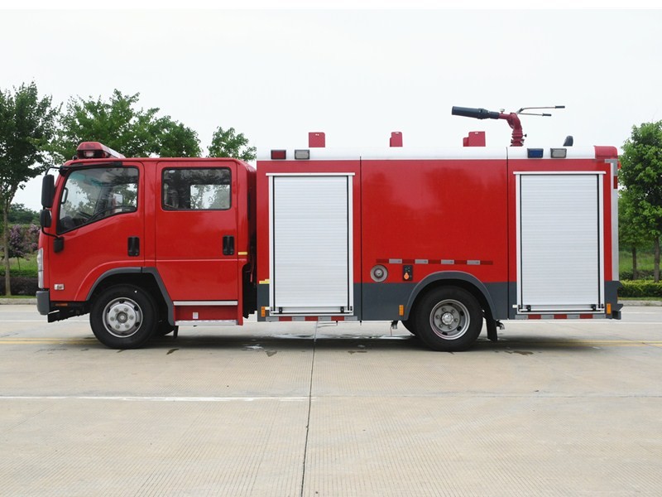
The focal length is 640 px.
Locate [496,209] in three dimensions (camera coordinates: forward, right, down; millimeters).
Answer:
(9617, 2487, -592)

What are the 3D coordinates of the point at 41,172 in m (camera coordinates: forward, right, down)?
(23.41, -10.60, -2.78)

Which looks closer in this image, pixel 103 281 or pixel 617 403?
pixel 617 403

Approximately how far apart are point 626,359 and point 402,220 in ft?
12.5

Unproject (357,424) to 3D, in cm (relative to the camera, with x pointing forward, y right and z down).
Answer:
(563, 23, 155)

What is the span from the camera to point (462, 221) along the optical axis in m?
9.59

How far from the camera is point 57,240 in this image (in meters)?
9.72

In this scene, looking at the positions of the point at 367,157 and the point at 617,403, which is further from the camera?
the point at 367,157

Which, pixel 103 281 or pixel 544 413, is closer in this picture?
pixel 544 413

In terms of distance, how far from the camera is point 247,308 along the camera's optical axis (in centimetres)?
992

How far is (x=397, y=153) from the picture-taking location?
31.6ft

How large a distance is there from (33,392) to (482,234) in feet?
20.9

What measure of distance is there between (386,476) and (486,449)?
3.28 ft

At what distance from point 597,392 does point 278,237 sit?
16.0ft

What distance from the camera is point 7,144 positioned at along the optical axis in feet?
73.8

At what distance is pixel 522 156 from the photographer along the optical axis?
9617mm

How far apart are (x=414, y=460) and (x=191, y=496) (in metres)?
1.62

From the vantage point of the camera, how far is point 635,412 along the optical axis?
6027mm

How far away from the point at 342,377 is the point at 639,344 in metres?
5.89

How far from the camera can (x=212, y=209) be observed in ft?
31.8

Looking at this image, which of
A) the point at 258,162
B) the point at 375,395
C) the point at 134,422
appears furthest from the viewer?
the point at 258,162

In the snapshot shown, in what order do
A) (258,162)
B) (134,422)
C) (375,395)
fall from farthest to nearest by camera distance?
(258,162) → (375,395) → (134,422)

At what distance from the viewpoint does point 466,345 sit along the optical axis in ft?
31.8
